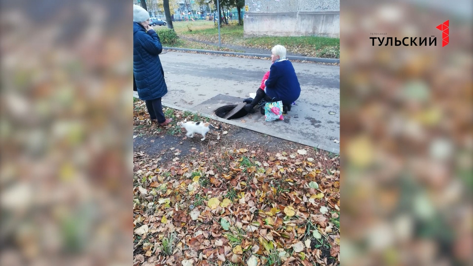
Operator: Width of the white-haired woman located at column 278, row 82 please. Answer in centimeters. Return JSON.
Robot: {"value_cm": 52.4}
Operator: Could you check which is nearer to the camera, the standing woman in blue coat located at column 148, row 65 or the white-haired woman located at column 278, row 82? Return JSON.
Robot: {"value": "standing woman in blue coat"}
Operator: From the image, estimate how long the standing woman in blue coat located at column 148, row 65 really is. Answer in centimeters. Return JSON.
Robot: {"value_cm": 155.4}
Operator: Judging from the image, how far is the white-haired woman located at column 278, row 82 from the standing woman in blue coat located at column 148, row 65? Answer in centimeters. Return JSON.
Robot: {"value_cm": 195.5}
